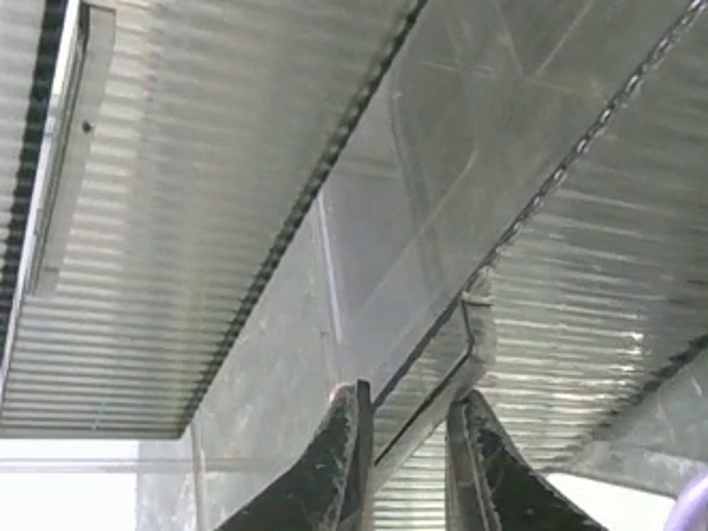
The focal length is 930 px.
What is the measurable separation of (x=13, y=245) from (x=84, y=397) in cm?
7.0

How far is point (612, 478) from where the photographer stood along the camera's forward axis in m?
0.179

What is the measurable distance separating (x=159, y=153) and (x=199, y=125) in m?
0.011

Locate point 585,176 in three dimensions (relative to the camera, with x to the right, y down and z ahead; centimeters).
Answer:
(3.2, -1.2, 12.6)

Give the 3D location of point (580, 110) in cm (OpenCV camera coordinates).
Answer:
(3.0, -2.1, 12.1)

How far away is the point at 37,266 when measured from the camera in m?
0.207

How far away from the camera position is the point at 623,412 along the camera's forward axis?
0.584ft

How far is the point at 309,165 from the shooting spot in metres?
0.196

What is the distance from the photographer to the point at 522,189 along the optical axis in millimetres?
133

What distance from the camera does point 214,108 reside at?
17.8cm

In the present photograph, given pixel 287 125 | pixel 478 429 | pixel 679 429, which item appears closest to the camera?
pixel 478 429

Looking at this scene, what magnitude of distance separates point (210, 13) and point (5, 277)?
8.5 cm

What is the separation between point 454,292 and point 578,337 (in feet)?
0.086

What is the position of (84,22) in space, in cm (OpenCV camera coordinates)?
(-4.4, -4.0, 15.8)

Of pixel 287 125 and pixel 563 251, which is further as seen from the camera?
pixel 287 125

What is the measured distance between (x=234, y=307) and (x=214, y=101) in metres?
0.070

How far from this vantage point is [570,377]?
167mm

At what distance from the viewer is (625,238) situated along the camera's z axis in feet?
0.454

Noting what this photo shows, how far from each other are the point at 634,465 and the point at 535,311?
4.6 cm

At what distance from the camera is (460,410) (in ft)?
0.426

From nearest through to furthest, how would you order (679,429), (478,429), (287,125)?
(478,429)
(679,429)
(287,125)

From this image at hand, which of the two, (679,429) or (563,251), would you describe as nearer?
(563,251)
